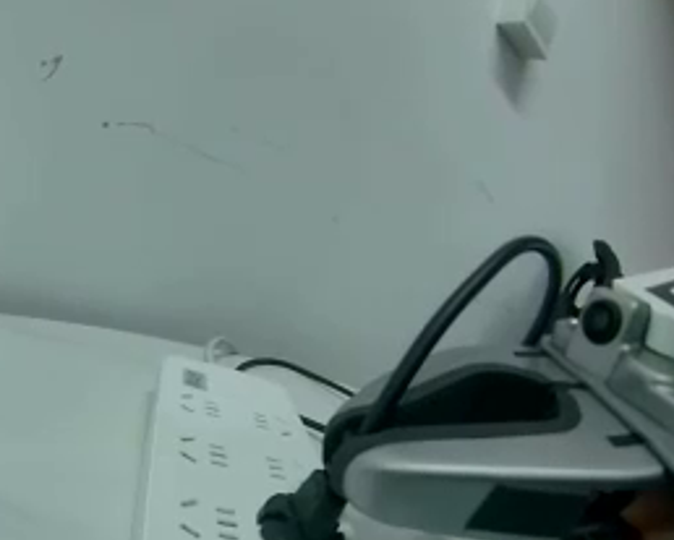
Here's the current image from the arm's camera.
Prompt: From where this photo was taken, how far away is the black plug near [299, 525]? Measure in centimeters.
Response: Roughly 12.4 cm.

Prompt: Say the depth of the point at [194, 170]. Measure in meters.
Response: Roughly 0.369 m.

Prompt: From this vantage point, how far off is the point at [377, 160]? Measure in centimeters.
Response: Roughly 51.0 cm.

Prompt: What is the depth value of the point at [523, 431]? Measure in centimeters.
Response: Roughly 11.0 cm.

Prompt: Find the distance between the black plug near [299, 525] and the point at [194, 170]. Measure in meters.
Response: Roughly 0.332 m.

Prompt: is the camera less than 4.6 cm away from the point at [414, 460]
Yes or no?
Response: No.

